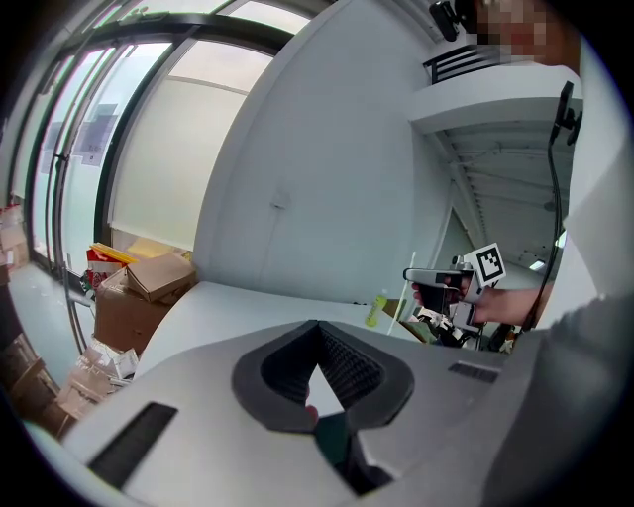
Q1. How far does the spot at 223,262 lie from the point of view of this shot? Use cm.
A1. ~70.8 cm

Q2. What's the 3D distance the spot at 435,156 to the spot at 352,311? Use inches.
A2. ~73.4 in

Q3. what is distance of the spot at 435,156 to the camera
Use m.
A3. ~1.250 m

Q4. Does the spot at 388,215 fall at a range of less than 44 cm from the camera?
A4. nope

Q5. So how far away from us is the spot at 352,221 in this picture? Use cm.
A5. ~96.7 cm

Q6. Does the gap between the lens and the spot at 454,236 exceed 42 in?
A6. yep

